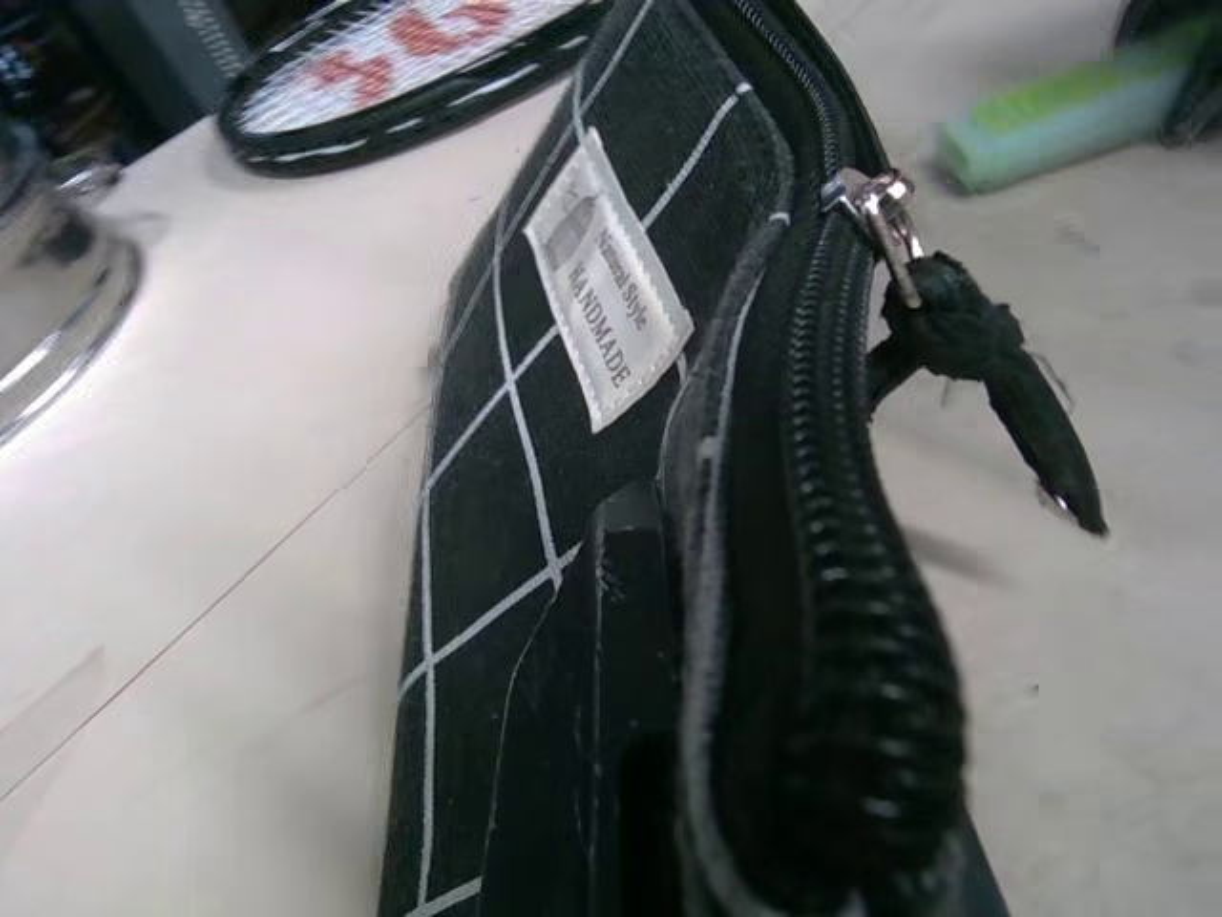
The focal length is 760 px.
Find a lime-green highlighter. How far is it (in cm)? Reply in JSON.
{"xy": [1100, 106], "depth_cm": 19.5}
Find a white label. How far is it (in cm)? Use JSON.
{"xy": [621, 316], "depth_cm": 14.2}
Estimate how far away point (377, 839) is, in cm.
14.0
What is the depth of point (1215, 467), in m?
0.136
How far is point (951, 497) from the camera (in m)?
0.149
